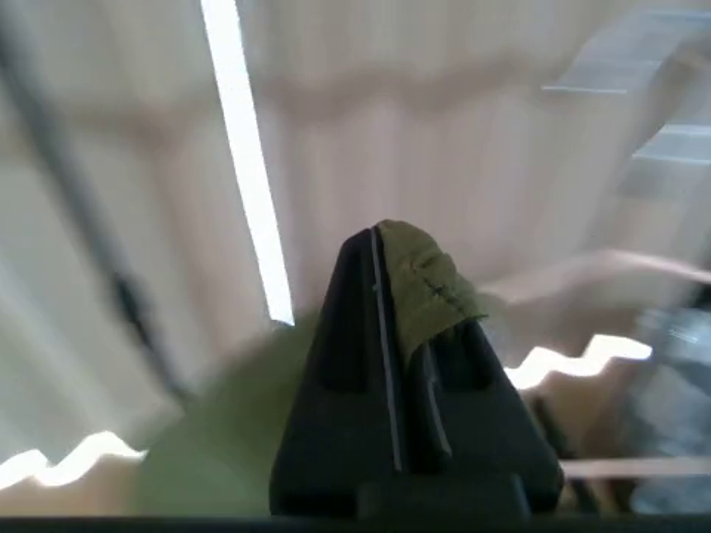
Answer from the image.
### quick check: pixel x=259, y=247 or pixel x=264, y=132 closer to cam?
Pixel x=264, y=132.

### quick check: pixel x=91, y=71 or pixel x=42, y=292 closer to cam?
Pixel x=91, y=71.

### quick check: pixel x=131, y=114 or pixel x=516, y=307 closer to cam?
Pixel x=131, y=114.

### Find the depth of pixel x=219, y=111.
621 mm.

